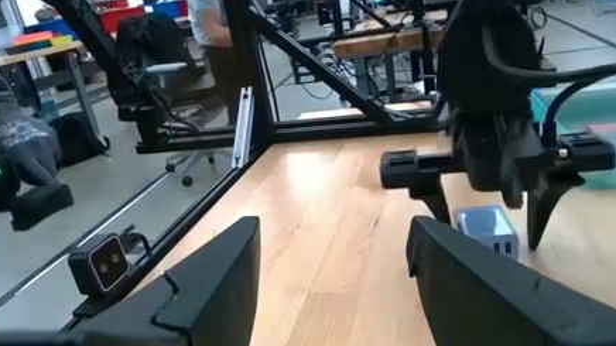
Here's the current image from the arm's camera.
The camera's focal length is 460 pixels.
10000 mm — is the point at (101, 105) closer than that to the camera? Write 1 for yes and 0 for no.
1
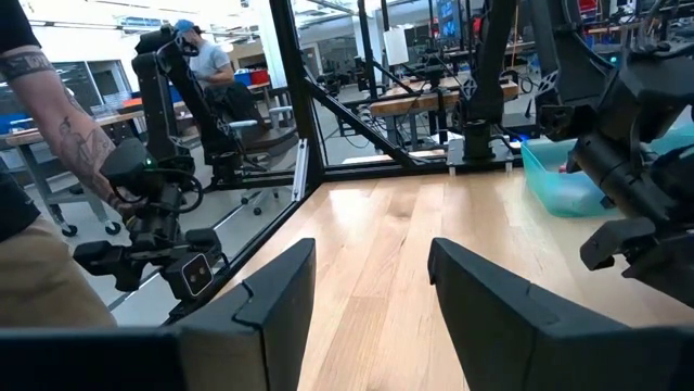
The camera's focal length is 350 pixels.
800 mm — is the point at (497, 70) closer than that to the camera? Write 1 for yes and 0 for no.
1
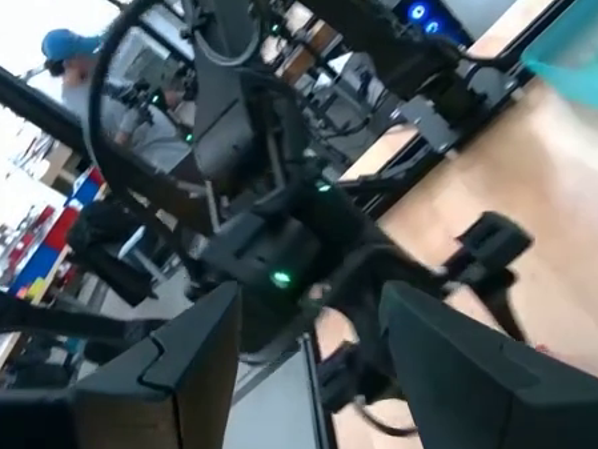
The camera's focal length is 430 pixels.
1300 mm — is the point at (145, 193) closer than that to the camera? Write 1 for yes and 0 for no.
1
